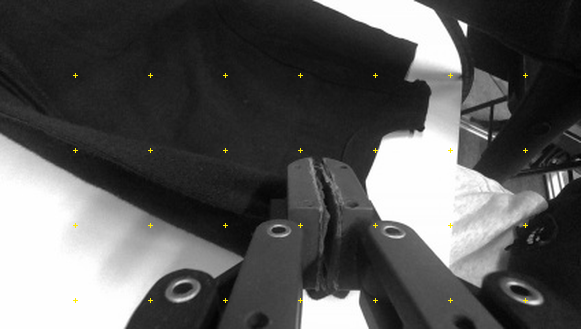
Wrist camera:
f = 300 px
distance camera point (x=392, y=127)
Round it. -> 24 cm
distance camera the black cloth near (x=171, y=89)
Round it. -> 21 cm
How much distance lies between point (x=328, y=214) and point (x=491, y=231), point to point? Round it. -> 27 cm
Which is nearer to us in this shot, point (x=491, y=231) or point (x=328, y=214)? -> Point (x=328, y=214)
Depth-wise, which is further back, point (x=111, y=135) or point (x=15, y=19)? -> Point (x=15, y=19)
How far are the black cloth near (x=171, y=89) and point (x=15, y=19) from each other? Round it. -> 13 cm
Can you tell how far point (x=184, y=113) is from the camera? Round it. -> 20 cm
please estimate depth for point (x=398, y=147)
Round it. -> 23 cm
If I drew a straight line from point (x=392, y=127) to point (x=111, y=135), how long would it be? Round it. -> 20 cm
